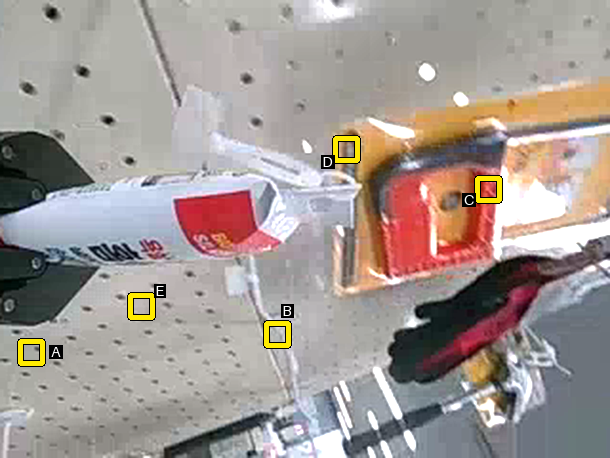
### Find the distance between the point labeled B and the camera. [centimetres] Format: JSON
{"answer_cm": 43.9}

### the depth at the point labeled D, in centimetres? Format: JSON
{"answer_cm": 20.7}

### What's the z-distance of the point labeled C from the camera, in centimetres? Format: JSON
{"answer_cm": 24.4}

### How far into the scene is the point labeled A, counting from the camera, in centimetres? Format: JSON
{"answer_cm": 33.0}

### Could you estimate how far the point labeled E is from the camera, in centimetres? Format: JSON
{"answer_cm": 33.7}

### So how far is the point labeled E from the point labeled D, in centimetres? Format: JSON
{"answer_cm": 22.9}

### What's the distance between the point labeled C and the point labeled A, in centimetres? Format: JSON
{"answer_cm": 36.9}

